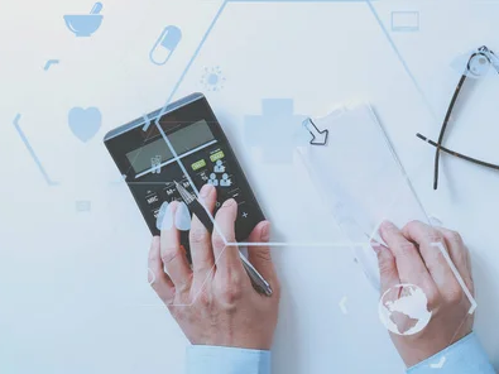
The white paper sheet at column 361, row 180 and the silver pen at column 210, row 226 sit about 147 mm from each other.
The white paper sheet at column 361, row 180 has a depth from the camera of 978 mm.
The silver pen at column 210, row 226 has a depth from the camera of 965 mm.
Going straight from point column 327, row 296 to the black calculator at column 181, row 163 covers 184 mm.
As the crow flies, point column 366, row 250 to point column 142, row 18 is 303 mm.
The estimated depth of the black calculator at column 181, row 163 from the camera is 969 mm.
